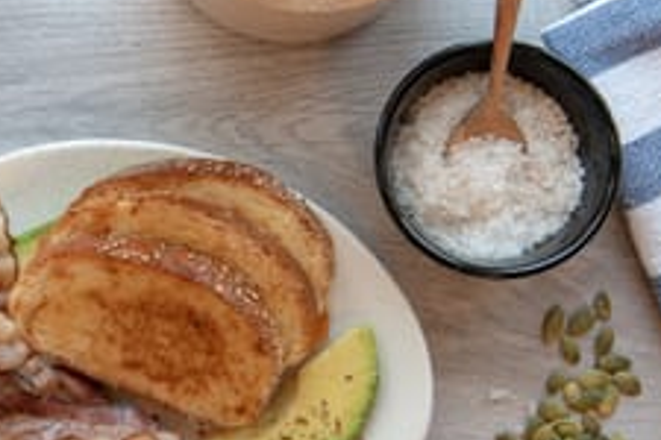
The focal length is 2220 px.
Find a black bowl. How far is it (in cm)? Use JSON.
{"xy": [586, 139], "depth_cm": 76.6}
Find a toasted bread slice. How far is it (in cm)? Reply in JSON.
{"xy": [215, 244], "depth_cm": 75.1}
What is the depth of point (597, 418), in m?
0.795
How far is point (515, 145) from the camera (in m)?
0.767
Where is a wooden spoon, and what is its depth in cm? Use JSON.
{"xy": [506, 22], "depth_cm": 74.4}
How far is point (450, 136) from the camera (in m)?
0.771
